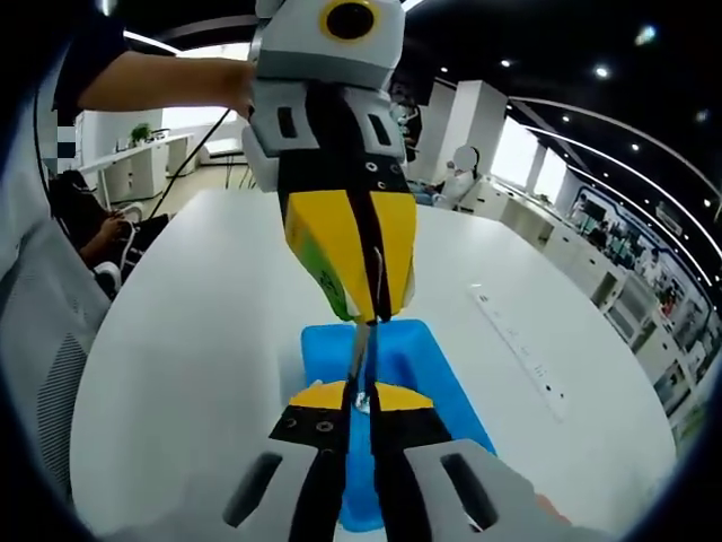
| direct distance pixel (431,387)–pixel (179,395) (millimetres) | 239 |
| which nearer pixel (185,141) or pixel (539,378) | pixel (539,378) |
| pixel (185,141) distance from pixel (525,150) (millimetres) | 6397 |
| pixel (507,184) depth value (millimetres) | 3958 |
| estimated depth of pixel (431,387) (millimetres) | 202 |
| sensor-to-pixel (525,150) distance (millimetres) | 3777 |
| camera range gap pixel (179,395) over pixel (425,417) (millimetres) | 75 |
